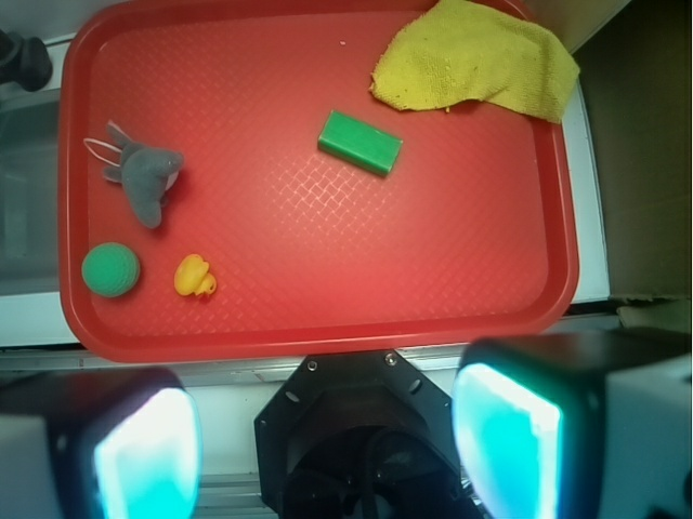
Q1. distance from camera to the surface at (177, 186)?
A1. 0.280 meters

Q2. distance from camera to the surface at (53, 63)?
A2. 0.288 meters

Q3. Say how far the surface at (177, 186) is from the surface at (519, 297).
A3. 0.287 meters

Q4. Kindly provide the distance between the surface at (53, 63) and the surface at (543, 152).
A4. 0.431 meters

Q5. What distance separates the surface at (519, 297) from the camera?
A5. 0.283 meters

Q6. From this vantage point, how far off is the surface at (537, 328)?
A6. 0.271 meters

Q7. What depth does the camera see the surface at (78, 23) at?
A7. 0.285 meters

